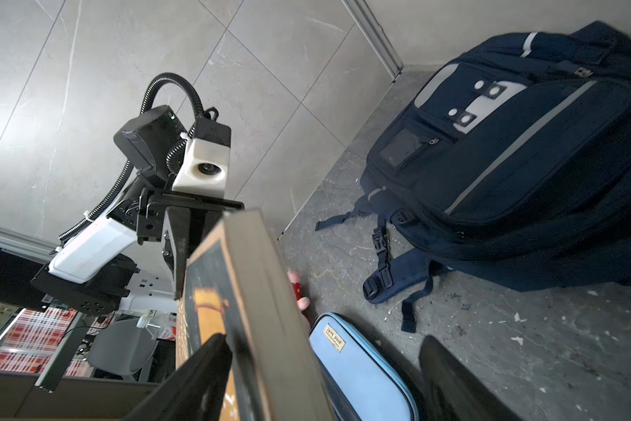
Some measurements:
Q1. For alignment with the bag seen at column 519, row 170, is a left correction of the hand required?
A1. no

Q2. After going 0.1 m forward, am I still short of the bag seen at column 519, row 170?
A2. yes

